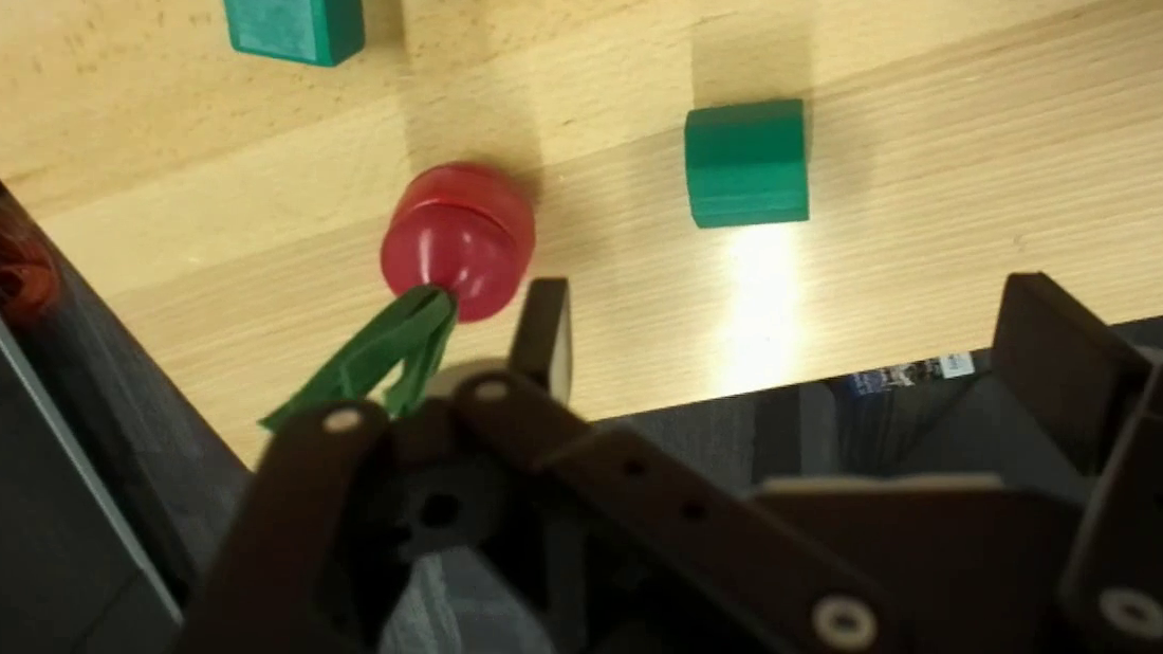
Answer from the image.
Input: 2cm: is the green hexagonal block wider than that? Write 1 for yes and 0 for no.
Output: 1
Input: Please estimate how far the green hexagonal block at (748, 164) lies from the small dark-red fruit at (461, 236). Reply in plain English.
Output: 9.5cm or so.
